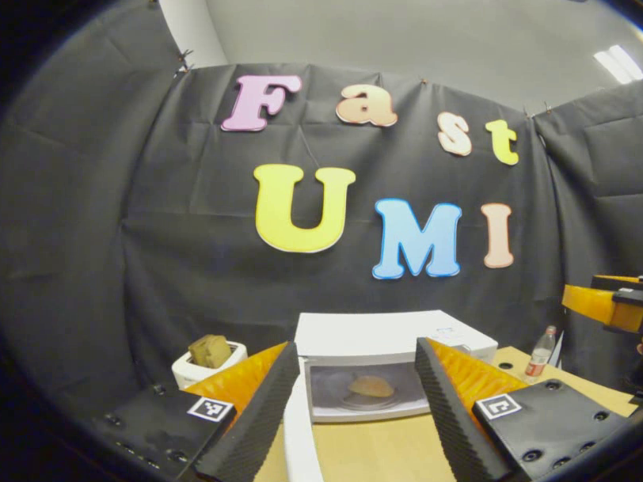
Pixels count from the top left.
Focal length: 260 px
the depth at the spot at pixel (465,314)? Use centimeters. The camera is separated from the spot at pixel (465,314) by 87 centimeters.
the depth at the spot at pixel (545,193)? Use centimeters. The camera is separated from the spot at pixel (545,193) by 87 centimeters.
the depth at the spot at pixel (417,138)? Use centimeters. The camera is separated from the spot at pixel (417,138) by 88 centimeters.
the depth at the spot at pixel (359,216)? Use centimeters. The camera is separated from the spot at pixel (359,216) by 85 centimeters.
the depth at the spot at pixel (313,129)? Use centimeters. The camera is separated from the spot at pixel (313,129) by 86 centimeters.
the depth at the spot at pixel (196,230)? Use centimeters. The camera is separated from the spot at pixel (196,230) by 77 centimeters.
